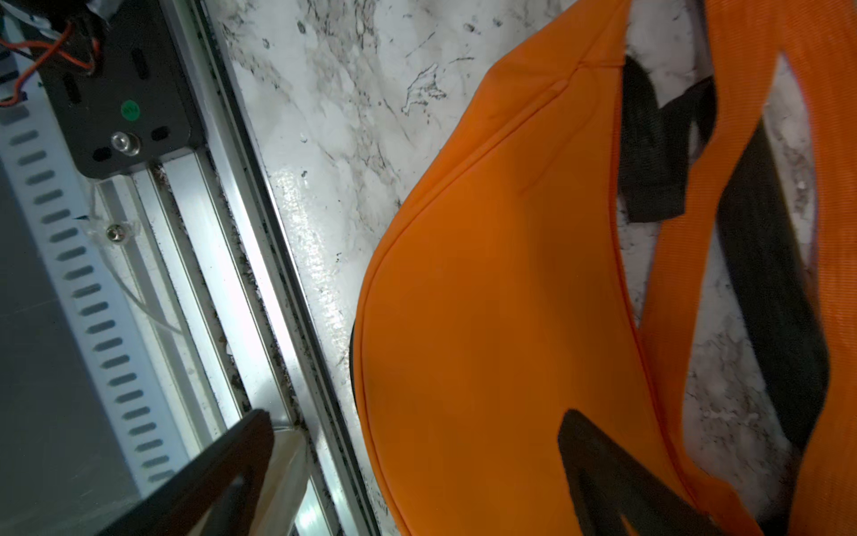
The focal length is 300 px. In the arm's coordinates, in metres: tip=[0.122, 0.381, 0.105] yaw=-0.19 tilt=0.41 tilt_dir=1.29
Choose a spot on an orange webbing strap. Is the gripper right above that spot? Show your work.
Orange webbing strap: pixel (742, 25)
Spot straight below the gripper: (414, 357)
Error right in the image: about 0.166 m
Error up in the image: about 0.160 m
Image right, in the arm's axes = (cos(yaw), sin(yaw)) = (cos(-0.19), sin(-0.19)) = (0.982, -0.189)
Image up, in the arm's axes = (-sin(yaw), cos(yaw)) = (0.189, 0.982)
Move = error right * image right + error up * image up = 0.166 * (0.982, -0.189) + 0.160 * (0.189, 0.982) = (0.193, 0.126) m
New position = tip + move = (0.122, 0.381) + (0.193, 0.126) = (0.315, 0.507) m
Distance to move = sqrt(0.193^2 + 0.126^2) = 0.230 m
Lined up (within 0.02 m)? 0.230 >= 0.02, so no
